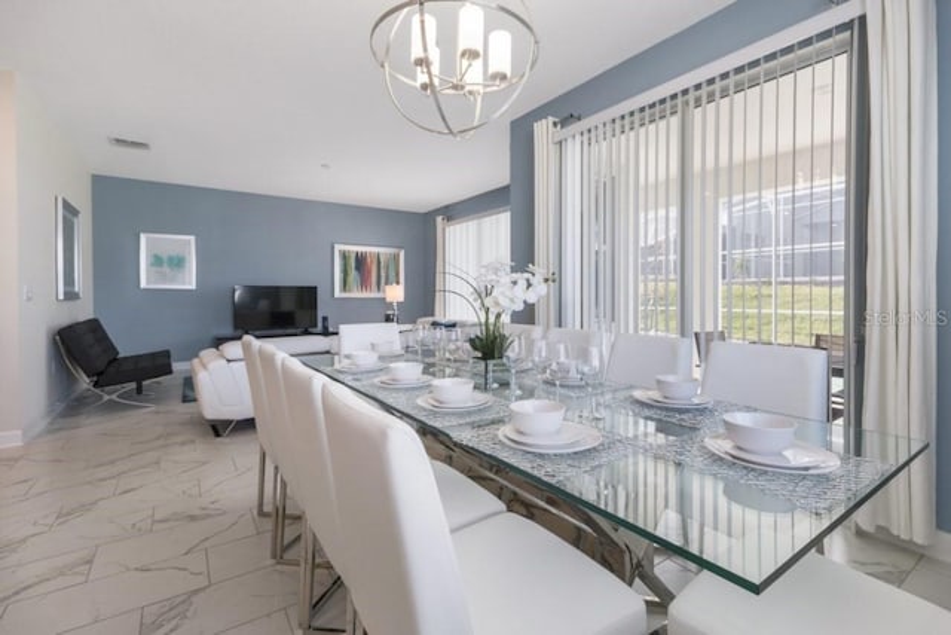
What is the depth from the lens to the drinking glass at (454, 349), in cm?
239.1
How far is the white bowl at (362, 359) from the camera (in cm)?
230.5
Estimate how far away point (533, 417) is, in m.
1.153
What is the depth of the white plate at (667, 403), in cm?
153.3
